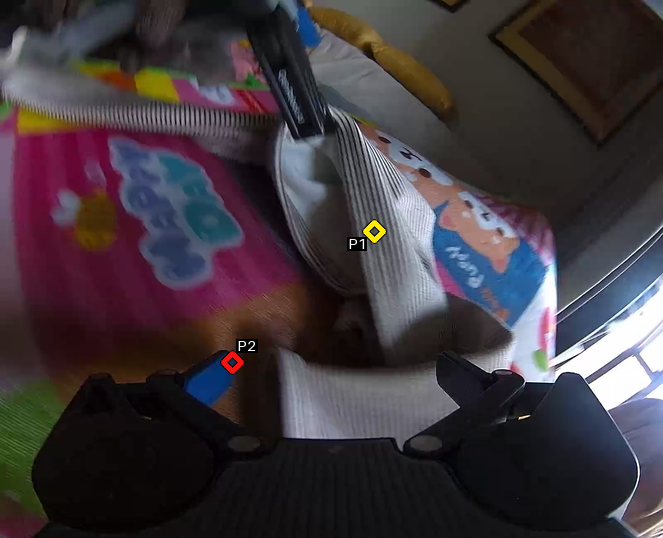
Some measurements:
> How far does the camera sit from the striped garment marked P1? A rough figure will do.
As far as I can tell, the striped garment marked P1 is 200mm from the camera.
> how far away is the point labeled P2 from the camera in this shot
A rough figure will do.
The distance from the camera to the point labeled P2 is 118mm.
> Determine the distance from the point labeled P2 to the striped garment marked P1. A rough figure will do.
A straight line from the point labeled P2 to the striped garment marked P1 would be 124mm long.
